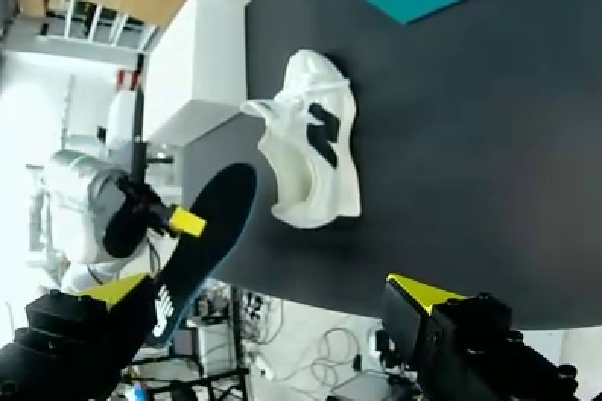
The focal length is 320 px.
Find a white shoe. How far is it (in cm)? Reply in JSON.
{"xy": [304, 143], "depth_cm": 43.1}
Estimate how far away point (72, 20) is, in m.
3.935
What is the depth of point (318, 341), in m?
1.472
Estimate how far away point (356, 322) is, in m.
1.296
